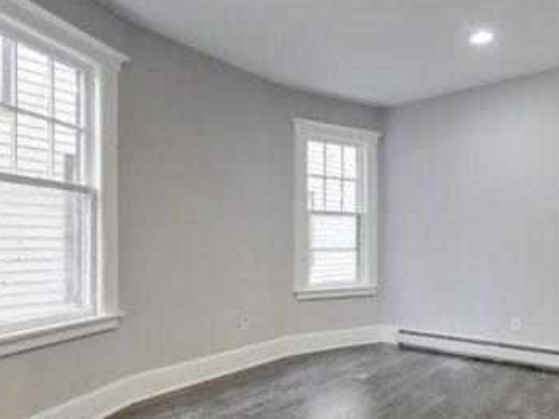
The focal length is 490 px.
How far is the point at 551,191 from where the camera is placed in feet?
13.5

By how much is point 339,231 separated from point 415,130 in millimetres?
1402

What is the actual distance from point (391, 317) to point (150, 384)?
2.72 m

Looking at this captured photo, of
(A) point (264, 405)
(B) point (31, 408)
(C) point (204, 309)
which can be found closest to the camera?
(B) point (31, 408)

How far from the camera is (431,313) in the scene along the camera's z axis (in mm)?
5026

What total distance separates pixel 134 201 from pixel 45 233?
26.5 inches

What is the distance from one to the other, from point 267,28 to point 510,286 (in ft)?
10.4

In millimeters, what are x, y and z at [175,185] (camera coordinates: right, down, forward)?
(-786, -188, 3983)

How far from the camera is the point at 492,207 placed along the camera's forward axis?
14.9ft

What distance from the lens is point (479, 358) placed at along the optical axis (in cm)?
447

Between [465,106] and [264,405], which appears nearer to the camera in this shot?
[264,405]

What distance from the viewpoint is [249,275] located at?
459 centimetres

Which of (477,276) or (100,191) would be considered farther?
(477,276)

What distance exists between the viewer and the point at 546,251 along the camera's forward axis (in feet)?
13.5

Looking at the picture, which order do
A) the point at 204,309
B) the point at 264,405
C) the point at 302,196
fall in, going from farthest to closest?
1. the point at 302,196
2. the point at 204,309
3. the point at 264,405

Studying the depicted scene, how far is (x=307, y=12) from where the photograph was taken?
331 centimetres

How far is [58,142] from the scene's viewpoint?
3244 millimetres

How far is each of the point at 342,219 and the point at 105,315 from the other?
2.80 m

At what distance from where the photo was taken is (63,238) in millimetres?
3278

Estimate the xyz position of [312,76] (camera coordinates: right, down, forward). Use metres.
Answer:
(0.33, -1.26, 4.62)

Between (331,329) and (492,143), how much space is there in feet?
8.31

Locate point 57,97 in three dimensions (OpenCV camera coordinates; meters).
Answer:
(-1.34, -0.69, 3.25)
